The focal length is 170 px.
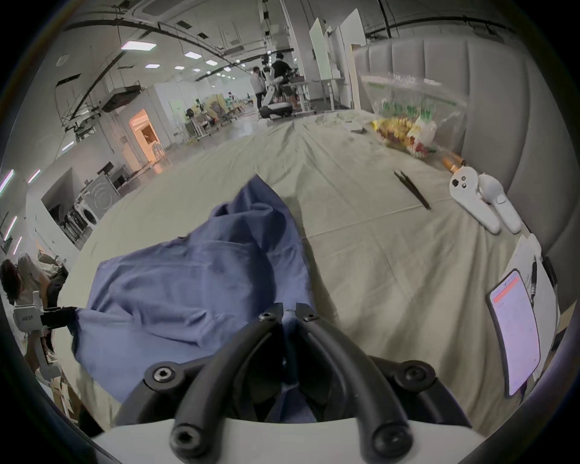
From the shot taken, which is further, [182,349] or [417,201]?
[417,201]

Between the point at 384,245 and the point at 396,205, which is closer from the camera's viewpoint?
the point at 384,245

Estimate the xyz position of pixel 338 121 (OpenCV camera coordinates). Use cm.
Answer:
(19.4, -44.7, 58.5)

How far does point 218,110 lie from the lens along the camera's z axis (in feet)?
15.91

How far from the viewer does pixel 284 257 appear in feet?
0.67

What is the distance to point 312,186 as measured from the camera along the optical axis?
1.010 ft

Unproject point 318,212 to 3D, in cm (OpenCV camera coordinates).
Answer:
(4.3, -2.9, 25.7)

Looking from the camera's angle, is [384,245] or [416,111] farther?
[416,111]

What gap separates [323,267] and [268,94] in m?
4.02

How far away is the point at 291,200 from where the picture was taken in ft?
0.96

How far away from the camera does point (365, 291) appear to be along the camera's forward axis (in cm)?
16.3

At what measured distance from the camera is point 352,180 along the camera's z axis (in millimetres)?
296

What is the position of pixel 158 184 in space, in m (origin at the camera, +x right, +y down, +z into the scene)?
(-0.607, -0.219, 0.621)

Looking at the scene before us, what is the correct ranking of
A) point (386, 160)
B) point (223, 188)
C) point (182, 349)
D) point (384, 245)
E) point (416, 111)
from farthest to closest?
1. point (223, 188)
2. point (386, 160)
3. point (416, 111)
4. point (384, 245)
5. point (182, 349)

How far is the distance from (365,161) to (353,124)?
0.29 meters

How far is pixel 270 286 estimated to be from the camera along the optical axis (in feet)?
0.58

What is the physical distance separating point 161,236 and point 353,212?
39.7 cm

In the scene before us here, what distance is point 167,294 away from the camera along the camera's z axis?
185 millimetres

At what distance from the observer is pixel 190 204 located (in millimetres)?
381

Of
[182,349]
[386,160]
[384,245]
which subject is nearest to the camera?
[182,349]

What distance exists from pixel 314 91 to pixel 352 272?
557.6cm

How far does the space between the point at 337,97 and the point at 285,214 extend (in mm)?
4310

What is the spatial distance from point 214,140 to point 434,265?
4.55 m
